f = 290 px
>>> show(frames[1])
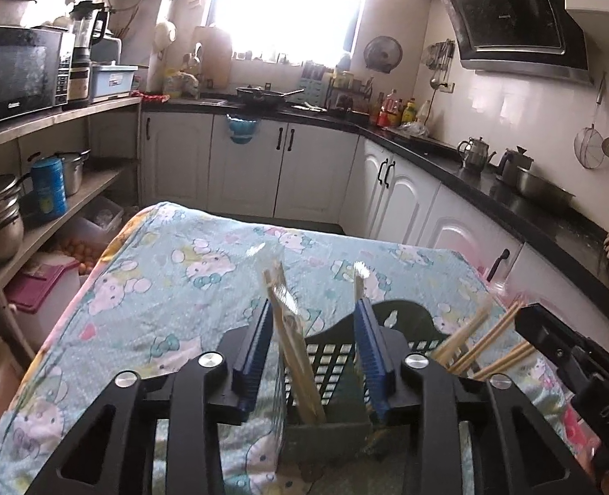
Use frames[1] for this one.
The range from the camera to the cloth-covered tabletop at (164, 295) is thirty-eight centimetres.
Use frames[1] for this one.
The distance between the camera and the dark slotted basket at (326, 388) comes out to twenty-five centimetres.
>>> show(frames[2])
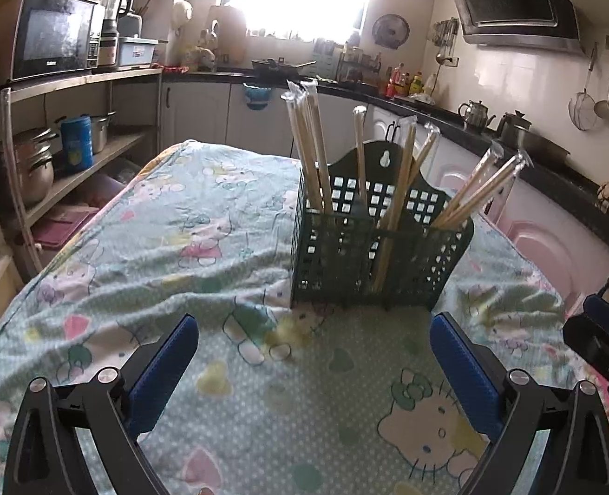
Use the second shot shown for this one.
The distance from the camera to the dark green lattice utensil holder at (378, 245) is twenty-seven centimetres.
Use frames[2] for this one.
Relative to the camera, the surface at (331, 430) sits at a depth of eighteen centimetres.
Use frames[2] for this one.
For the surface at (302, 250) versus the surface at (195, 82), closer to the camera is the surface at (302, 250).
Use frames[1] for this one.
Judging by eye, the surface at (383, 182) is one hundred twenty-seven centimetres from the camera.
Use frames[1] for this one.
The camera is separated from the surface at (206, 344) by thirty-three centimetres.
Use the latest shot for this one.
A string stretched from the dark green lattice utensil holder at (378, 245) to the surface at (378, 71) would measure two hundred eleven centimetres.
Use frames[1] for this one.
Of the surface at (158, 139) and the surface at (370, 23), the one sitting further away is the surface at (370, 23).
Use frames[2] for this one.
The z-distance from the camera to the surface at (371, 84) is one hundred eighty-five centimetres.
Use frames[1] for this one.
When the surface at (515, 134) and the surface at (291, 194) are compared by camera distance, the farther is the surface at (291, 194).
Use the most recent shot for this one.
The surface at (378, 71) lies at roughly one hundred eighty-three centimetres from the camera.
